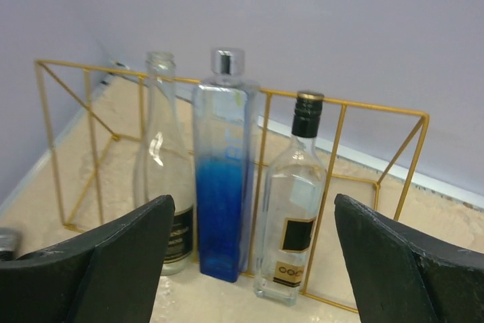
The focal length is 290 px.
[INFO] the bottle at (x=225, y=109) distance from viewpoint: 0.30 metres
[INFO] sideways move to the black label at (x=179, y=248): left: 0.10 metres
[INFO] the black cap at (x=310, y=99) depth from viewpoint: 0.30 metres
